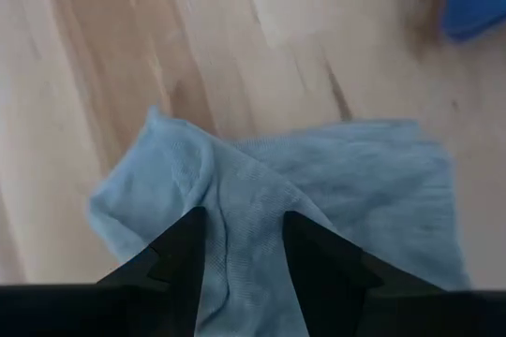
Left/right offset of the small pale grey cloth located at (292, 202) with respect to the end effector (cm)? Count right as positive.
1.6
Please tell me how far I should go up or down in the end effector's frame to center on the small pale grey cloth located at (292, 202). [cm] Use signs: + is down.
-0.6
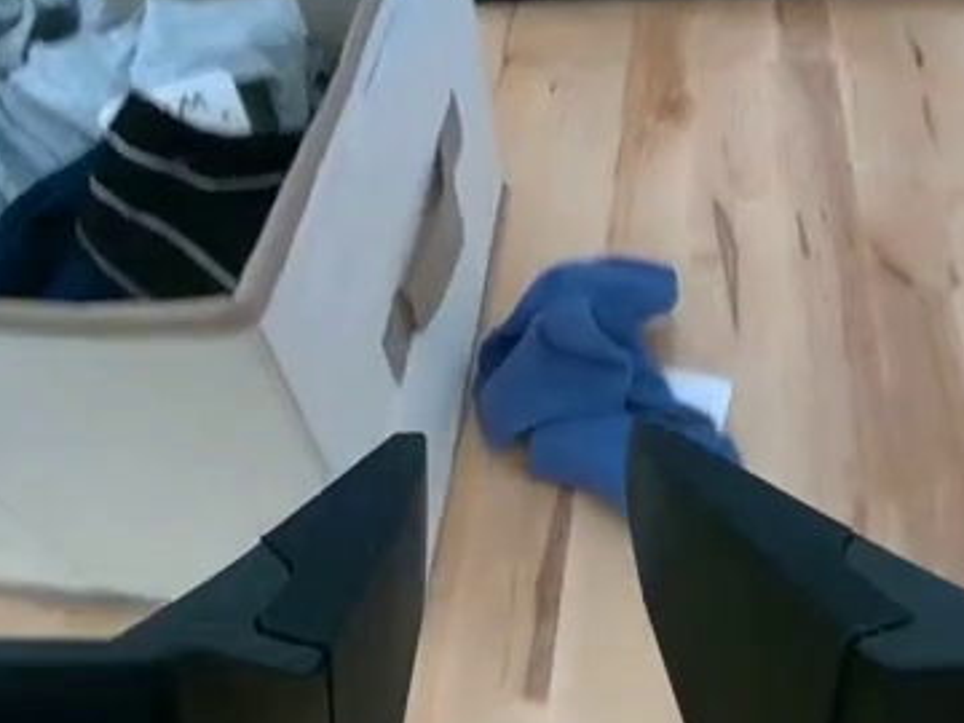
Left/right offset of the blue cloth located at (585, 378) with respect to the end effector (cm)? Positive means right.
4.8
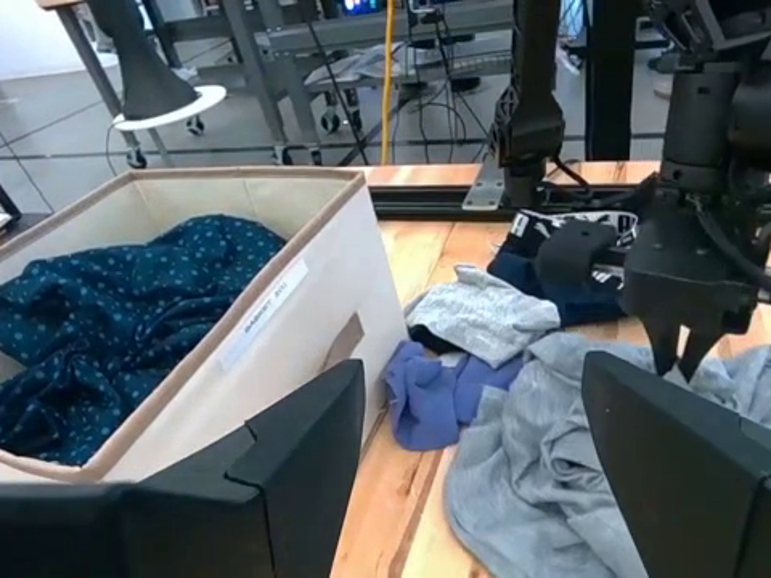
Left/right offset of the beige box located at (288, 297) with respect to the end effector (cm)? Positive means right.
-10.5
